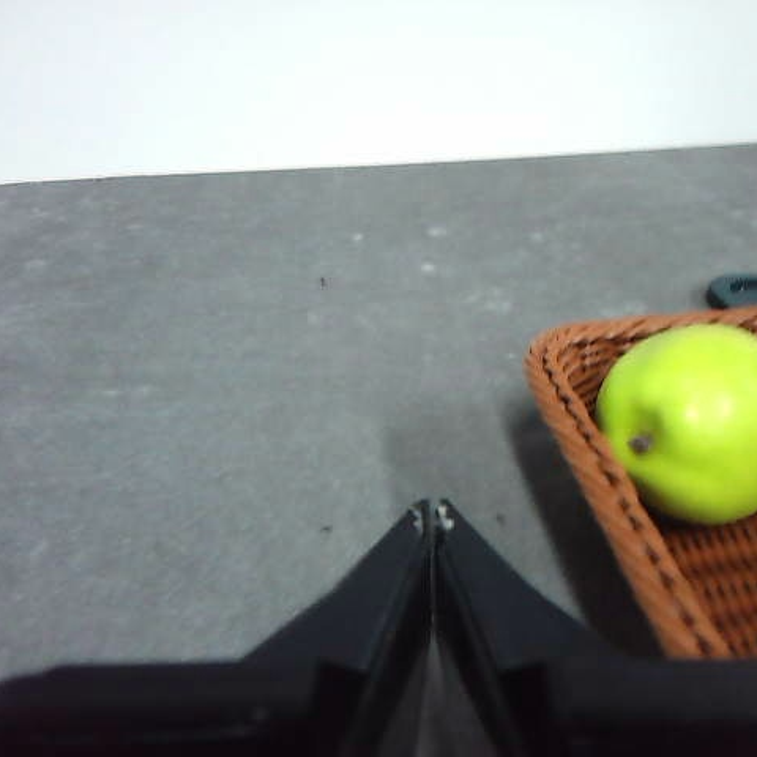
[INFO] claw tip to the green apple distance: 14cm.
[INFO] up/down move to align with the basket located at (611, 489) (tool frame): 4cm down.
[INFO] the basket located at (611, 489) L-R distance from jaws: 6cm right.
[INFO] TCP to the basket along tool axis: 8cm.
